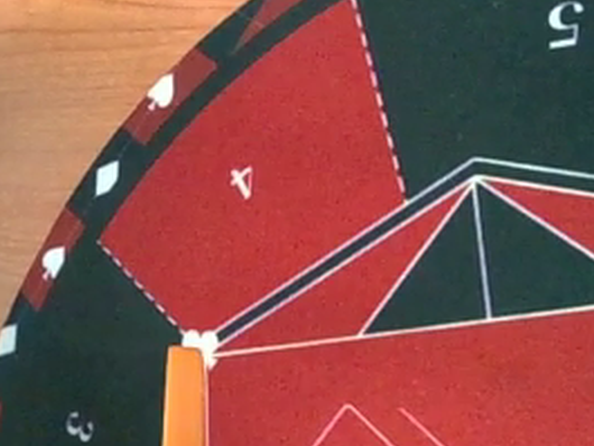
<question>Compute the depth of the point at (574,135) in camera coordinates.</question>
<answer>256mm.</answer>
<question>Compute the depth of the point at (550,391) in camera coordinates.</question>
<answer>244mm.</answer>
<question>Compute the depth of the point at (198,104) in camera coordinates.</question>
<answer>334mm.</answer>
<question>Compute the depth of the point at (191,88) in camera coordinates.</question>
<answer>338mm.</answer>
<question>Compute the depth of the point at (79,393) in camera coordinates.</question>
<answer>334mm.</answer>
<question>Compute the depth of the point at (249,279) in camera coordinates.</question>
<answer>303mm.</answer>
